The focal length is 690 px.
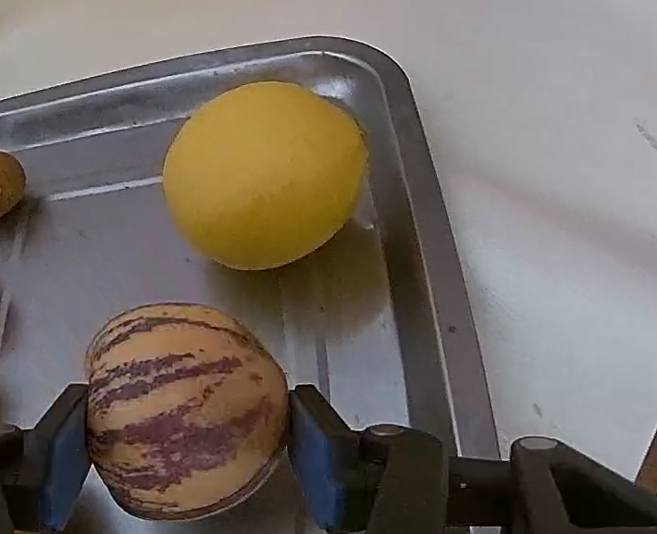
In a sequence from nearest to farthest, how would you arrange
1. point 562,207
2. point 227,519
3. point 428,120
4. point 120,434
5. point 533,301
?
point 120,434
point 227,519
point 533,301
point 562,207
point 428,120

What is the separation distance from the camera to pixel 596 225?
221 mm

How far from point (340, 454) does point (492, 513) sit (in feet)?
0.083

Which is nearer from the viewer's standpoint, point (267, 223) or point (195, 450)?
point (195, 450)

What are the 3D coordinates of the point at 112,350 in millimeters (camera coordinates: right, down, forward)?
(-39, 16, 122)

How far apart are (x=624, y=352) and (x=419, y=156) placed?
8.9 centimetres

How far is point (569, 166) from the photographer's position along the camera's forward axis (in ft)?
0.790

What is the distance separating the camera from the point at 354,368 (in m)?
0.195

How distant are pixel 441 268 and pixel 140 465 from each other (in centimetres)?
10.9

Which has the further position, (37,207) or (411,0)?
(411,0)

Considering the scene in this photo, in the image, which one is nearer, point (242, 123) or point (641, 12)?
point (242, 123)

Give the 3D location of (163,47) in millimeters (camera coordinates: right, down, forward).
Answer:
(-74, -101, 300)

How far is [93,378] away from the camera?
0.399 ft

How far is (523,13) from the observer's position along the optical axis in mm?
295

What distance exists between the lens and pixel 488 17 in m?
0.295

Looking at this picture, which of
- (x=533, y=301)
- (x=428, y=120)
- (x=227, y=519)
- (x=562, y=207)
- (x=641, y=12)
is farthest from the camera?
(x=641, y=12)

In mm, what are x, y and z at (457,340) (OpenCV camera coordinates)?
(35, 19, 181)

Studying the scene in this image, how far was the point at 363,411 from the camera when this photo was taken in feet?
0.613

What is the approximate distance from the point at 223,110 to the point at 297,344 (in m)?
0.071

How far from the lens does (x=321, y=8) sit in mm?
306

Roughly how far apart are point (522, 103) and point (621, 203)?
2.32 inches

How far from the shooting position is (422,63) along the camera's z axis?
279 millimetres

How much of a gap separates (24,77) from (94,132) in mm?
68
